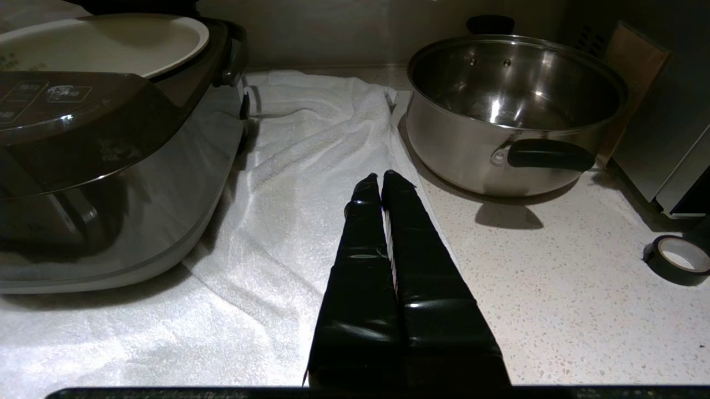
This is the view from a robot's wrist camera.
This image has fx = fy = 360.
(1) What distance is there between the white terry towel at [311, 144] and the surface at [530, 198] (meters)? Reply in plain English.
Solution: My estimate is 0.295 m.
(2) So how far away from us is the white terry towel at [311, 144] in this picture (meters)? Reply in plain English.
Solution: Close to 0.510 m.
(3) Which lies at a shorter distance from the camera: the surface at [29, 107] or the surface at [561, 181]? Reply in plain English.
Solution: Pretty sure it's the surface at [29, 107].
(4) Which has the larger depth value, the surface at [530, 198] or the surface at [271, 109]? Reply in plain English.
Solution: the surface at [271, 109]
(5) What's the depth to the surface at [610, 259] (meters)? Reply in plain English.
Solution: Around 0.378 m.
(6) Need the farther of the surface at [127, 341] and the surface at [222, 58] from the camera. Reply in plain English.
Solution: Farther: the surface at [222, 58]
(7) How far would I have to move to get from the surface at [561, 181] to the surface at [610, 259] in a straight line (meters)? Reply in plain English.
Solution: About 0.096 m.
